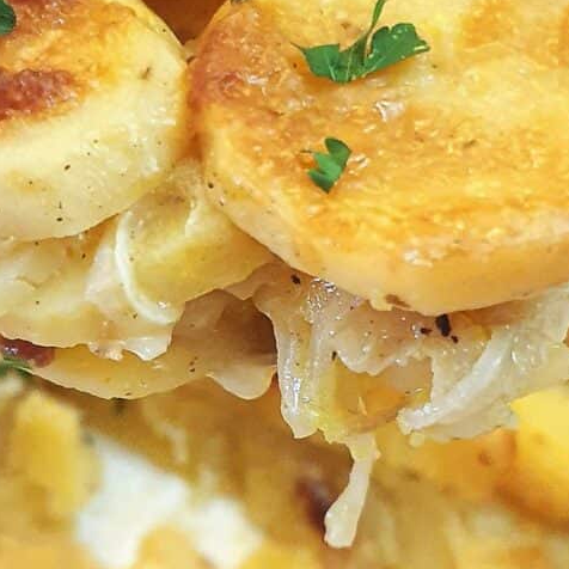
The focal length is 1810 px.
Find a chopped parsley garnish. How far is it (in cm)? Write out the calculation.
Position in the image: (366, 50)
Edges: (309, 68), (417, 34)
Apparent size = sqrt((417 - 309)**2 + (68 - 34)**2) = 113 px
Actual size ~ 1.2 cm
Distance = focal length * actual size / apparent size = 1810 * 1.2 / 113 = 19.2 cm
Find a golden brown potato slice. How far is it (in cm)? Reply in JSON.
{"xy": [485, 103], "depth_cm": 18.8}
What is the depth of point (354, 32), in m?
0.197
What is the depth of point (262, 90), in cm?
18.9
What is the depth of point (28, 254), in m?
0.193
